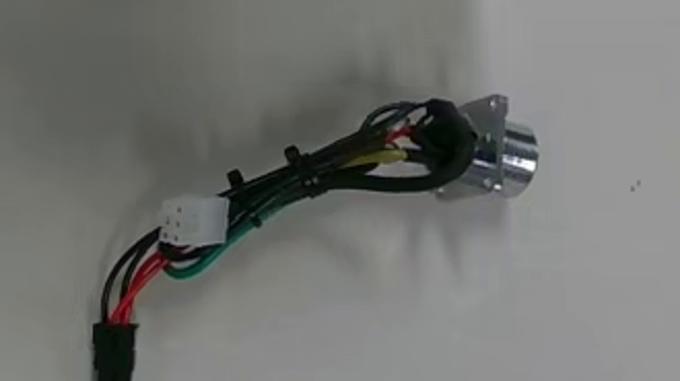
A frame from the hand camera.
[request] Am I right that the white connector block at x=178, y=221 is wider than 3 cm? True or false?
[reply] False
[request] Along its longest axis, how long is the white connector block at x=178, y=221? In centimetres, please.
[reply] 2.1 cm
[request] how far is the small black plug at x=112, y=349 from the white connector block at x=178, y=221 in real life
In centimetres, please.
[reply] 5.2 cm
